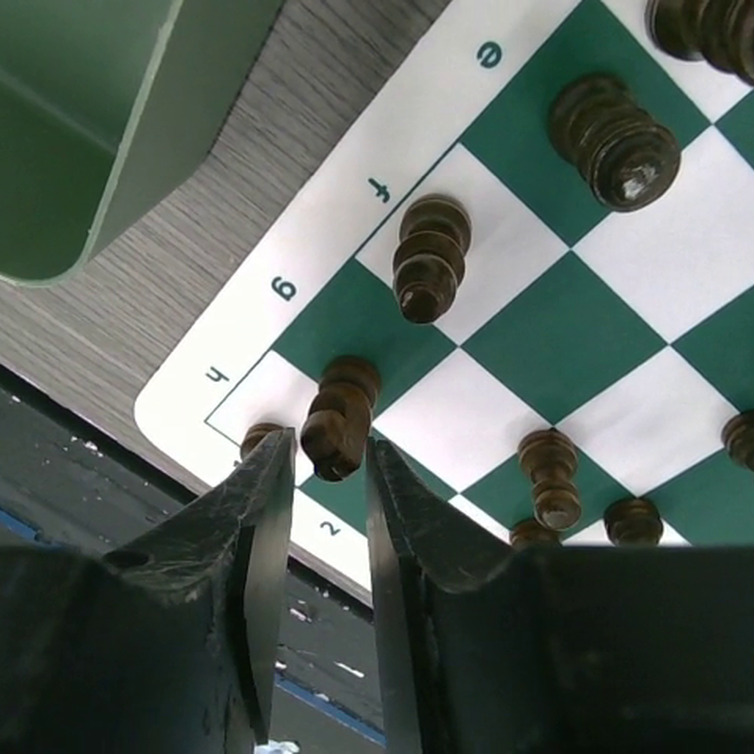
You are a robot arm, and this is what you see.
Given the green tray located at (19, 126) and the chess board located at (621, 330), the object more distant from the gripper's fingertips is the green tray.
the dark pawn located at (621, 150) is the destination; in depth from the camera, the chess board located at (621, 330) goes closer
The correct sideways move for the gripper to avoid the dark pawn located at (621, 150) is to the left.
